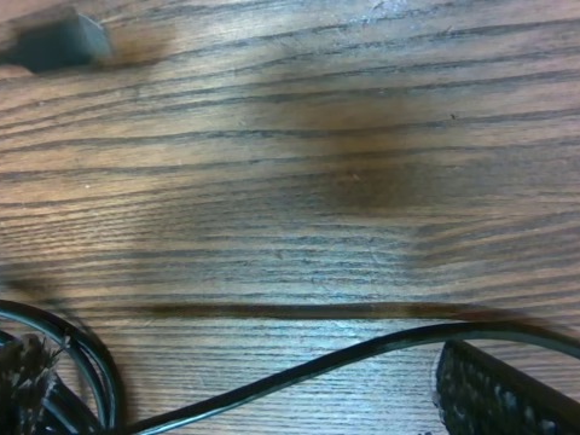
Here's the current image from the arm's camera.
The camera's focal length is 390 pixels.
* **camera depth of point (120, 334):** 14.3 cm.
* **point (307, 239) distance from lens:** 12.5 cm.
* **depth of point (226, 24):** 10.8 cm.
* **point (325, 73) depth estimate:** 11.0 cm.
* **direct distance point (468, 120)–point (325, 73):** 4.0 cm.
